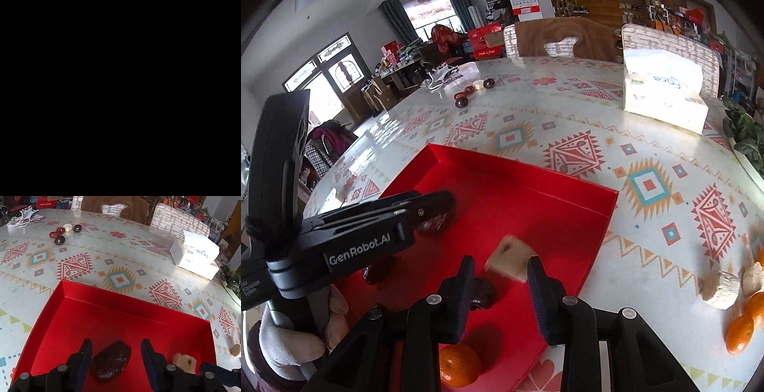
The dark red date at (112, 363) lies at a distance from the red tray at (128, 300) of about 83 millimeters.
From the camera's viewpoint, the closer of the spot at (141, 377) and the tissue box at (195, 257) is the spot at (141, 377).
The range from the camera to the dark red date at (112, 363) is 117 millimeters.
The distance from the camera to the red tray at (128, 300) comes out to 172 millimeters.
The depth of the spot at (191, 254) is 297 millimeters.
